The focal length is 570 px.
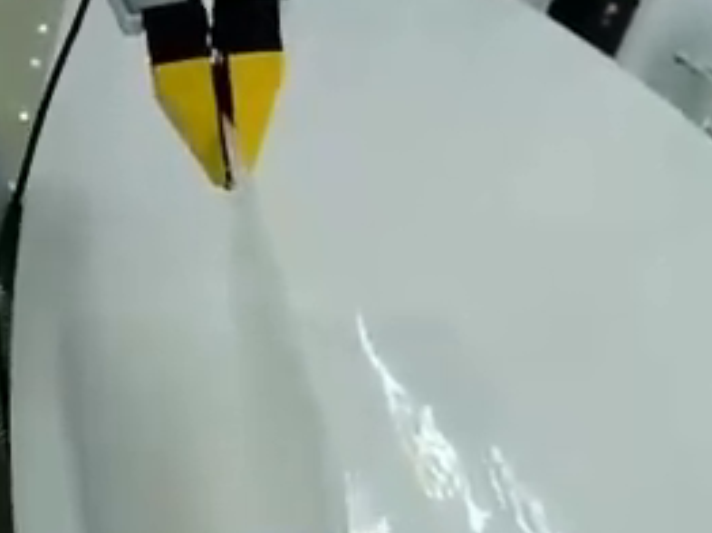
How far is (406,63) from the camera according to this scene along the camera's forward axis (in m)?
0.698

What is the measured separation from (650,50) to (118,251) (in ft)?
8.789

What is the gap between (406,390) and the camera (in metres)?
0.301

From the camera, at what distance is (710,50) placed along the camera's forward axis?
86.02 inches

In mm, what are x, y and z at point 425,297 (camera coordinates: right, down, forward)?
(44, 20, 363)

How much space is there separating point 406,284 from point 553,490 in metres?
0.159

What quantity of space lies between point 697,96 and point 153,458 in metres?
2.922

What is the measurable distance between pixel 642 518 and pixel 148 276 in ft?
1.026

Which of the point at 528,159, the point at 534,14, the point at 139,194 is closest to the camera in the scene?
the point at 139,194

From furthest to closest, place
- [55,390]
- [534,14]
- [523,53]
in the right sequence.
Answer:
1. [534,14]
2. [523,53]
3. [55,390]

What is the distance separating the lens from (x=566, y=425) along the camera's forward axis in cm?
31.6

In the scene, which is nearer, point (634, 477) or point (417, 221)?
point (634, 477)

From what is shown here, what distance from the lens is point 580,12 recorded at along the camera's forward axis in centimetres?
237.2

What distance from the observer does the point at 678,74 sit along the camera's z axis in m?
2.369

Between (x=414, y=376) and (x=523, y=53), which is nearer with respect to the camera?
(x=414, y=376)

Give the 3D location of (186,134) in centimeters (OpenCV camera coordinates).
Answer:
(-6.2, -4.8, 20.0)

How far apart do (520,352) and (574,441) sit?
69 mm

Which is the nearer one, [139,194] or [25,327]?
[25,327]

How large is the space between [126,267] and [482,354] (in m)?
0.215

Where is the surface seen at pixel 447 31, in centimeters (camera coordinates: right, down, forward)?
(15.6, -39.7, 90.8)

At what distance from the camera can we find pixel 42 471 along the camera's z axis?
0.666 feet

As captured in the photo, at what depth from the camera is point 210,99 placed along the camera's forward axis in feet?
0.644

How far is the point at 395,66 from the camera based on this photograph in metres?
0.682
